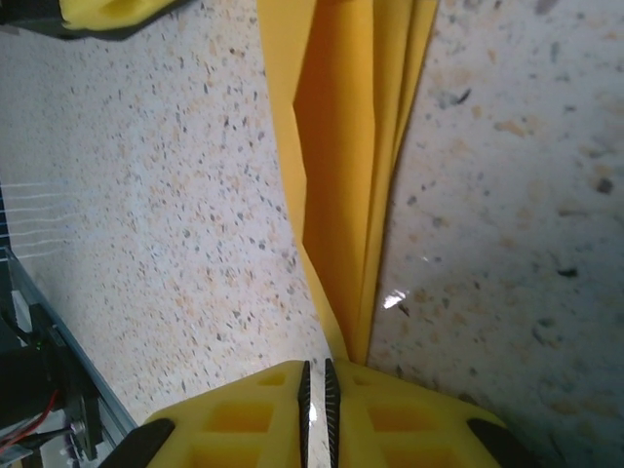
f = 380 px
pre-approach gripper alignment for the paper at (343, 58) ... right by 4 mm / up by 71 mm
depth at the paper at (343, 58) ... 73 mm
